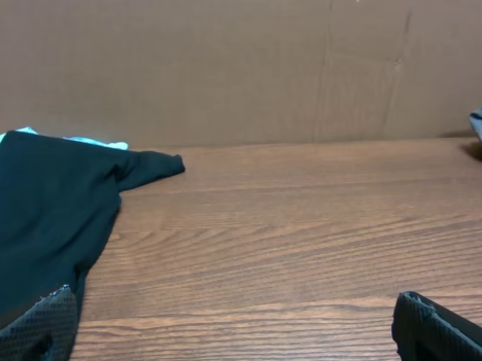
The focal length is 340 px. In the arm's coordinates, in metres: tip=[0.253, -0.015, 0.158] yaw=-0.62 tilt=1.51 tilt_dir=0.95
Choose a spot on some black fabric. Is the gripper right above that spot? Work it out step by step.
Black fabric: pixel (7, 242)
Going straight down, the gripper lands: below the picture
Offset right in the picture ≈ -0.238 m
Offset up in the picture ≈ 0.209 m
Picture right, in the arm's axes = (cos(yaw), sin(yaw)) = (cos(-0.62), sin(-0.62)) = (0.814, -0.581)
Picture up, in the arm's axes = (-sin(yaw), cos(yaw)) = (0.581, 0.814)
Move = offset right × picture right + offset up × picture up = -0.238 × (0.814, -0.581) + 0.209 × (0.581, 0.814) = (-0.072, 0.308) m
Target = tip + move = (0.253, -0.015) + (-0.072, 0.308) = (0.181, 0.293) m
Length of the move = √((-0.072)² + 0.308²) = 0.316 m
Lined up (within 0.02 m)? 0.316 ≥ 0.02, so no
